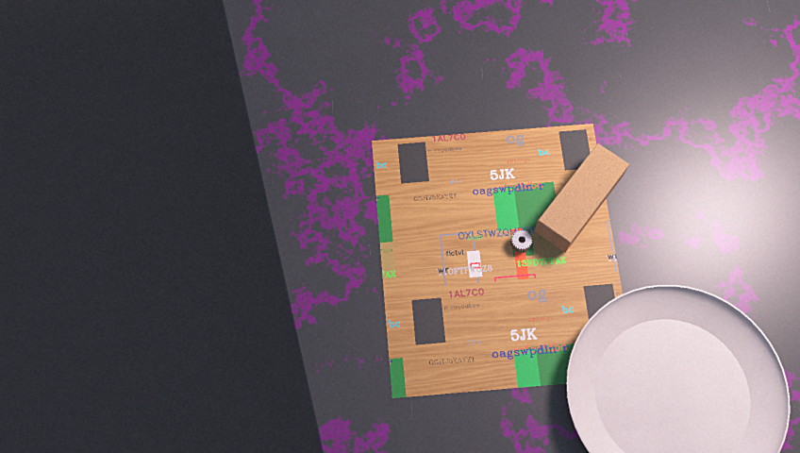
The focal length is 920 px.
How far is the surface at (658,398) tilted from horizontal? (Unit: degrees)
0 degrees

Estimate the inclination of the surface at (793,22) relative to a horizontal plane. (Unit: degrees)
0 degrees

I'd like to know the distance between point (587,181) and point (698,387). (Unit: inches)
10.6 inches

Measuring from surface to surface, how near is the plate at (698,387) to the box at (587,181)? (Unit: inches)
3.2 inches

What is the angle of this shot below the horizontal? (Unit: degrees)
69 degrees

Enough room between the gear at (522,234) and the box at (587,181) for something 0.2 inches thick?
yes

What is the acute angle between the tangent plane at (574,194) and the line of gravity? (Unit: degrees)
90 degrees

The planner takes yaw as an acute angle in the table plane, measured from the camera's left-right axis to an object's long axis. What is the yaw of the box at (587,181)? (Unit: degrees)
52 degrees

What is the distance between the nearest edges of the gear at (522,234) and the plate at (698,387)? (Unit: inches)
4.4 inches

